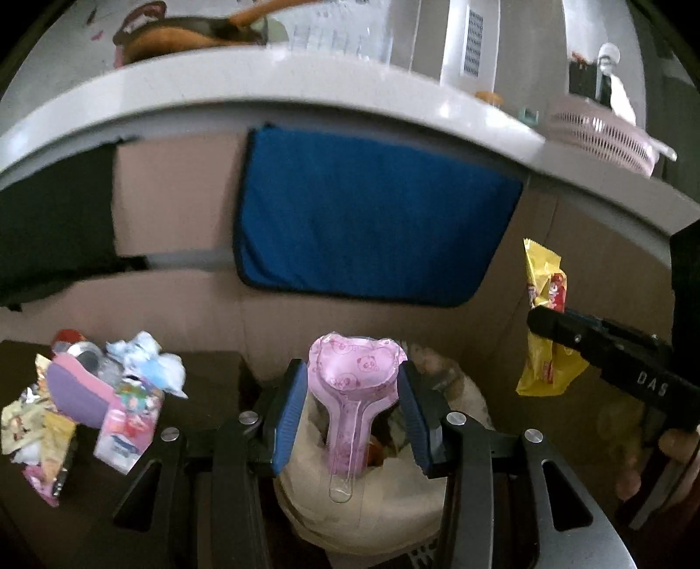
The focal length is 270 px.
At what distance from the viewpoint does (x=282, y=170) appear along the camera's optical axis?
0.771 ft

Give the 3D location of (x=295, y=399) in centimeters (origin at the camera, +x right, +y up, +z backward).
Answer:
(-1.9, -3.7, -8.8)

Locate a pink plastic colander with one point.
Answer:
[613,135]

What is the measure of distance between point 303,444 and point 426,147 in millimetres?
336

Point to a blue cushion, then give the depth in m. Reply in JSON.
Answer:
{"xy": [372, 218], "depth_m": 0.290}

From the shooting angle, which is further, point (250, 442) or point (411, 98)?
point (411, 98)

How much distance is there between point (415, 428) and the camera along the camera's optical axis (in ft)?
0.251

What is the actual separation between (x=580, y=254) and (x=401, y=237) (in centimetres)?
25.9

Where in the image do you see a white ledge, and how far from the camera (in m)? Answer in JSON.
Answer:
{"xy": [306, 88], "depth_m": 0.182}

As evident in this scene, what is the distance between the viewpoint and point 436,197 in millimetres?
297

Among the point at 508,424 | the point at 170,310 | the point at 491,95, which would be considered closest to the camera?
the point at 170,310

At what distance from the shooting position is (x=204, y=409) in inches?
9.79

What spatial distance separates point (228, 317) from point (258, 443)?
0.279 m

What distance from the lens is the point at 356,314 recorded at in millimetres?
364

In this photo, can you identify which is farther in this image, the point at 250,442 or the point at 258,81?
the point at 258,81

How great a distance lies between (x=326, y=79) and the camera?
0.596 ft

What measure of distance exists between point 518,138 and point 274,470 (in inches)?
15.76

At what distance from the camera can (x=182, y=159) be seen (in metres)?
0.202

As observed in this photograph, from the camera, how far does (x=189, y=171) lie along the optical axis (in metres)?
0.211

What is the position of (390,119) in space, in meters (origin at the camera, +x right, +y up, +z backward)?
(0.043, 0.188, -0.244)
